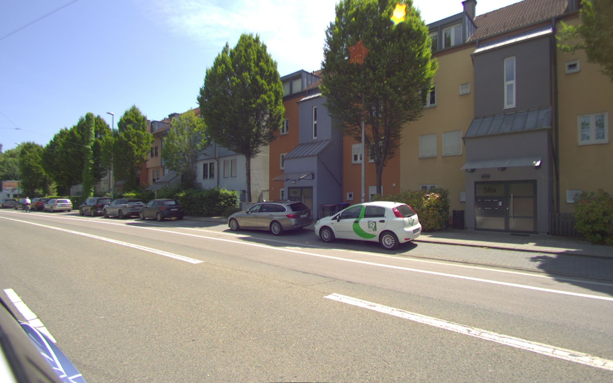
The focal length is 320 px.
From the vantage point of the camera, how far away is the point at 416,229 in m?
10.5

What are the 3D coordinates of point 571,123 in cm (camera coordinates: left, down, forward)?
(-1142, -274, 1352)

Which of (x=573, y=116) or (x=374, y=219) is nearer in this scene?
(x=374, y=219)

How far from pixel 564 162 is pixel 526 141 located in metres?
2.81

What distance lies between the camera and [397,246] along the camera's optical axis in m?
10.3

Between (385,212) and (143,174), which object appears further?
(143,174)

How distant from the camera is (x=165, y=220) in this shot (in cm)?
2179

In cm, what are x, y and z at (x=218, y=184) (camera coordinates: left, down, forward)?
(771, -51, 2965)

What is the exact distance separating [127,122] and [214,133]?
18149mm

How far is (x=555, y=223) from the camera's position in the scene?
1181 cm

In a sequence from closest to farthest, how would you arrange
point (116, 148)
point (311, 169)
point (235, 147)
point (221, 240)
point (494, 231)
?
point (221, 240) → point (494, 231) → point (311, 169) → point (235, 147) → point (116, 148)

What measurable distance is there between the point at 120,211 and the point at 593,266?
89.3 ft

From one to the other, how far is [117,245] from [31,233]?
21.7 ft

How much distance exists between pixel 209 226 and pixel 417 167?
12565mm

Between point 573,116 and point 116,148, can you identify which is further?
point 116,148

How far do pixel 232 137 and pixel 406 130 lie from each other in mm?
11569

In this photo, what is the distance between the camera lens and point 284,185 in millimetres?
24911

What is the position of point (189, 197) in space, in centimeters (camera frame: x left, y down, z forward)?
(864, 52, 2459)

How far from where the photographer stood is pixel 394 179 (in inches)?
739

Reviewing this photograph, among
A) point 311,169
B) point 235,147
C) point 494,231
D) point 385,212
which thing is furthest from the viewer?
point 235,147

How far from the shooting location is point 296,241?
504 inches

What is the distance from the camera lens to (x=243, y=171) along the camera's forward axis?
89.1 ft

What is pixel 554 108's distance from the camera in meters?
13.8
